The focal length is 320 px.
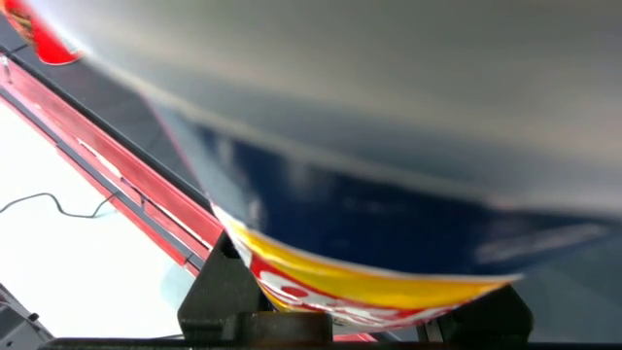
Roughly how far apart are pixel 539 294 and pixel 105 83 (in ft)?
1.63

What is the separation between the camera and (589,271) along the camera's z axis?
25.9cm

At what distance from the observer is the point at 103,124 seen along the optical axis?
354 millimetres

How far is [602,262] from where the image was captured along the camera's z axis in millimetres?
263

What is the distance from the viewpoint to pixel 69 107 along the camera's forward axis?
37.0 centimetres

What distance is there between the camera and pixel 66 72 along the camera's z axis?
401mm

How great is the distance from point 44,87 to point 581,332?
1.933 ft

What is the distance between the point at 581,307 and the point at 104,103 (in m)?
0.50

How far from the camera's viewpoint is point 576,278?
0.26 metres

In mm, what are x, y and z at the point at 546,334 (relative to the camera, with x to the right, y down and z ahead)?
(172, 116, 230)

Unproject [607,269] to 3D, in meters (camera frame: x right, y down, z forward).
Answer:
(0.244, 0.077, 0.259)

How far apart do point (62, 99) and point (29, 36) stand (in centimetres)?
9.4

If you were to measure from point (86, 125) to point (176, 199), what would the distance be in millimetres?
153

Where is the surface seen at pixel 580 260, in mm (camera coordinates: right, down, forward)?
(226, 70, 263)

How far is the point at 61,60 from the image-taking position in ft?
1.34

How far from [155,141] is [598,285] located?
42.1cm

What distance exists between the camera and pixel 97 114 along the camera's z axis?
1.182 ft

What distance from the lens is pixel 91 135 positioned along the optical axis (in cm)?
36.3
